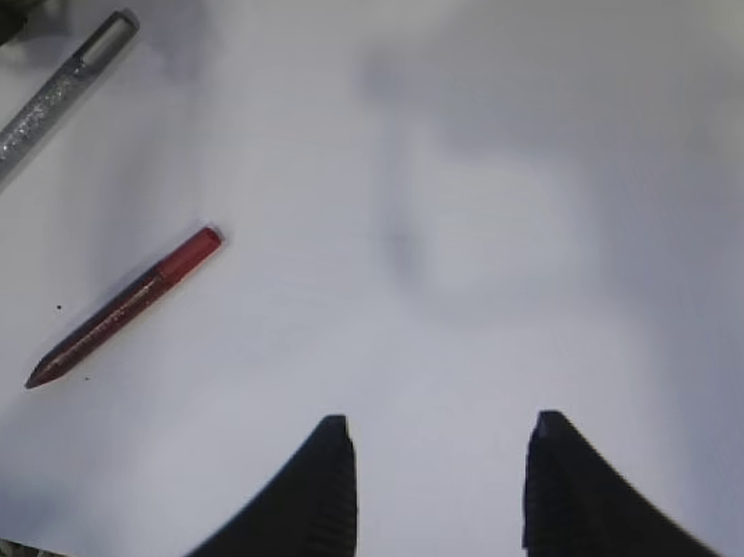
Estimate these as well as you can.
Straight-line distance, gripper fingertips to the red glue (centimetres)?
28.1cm
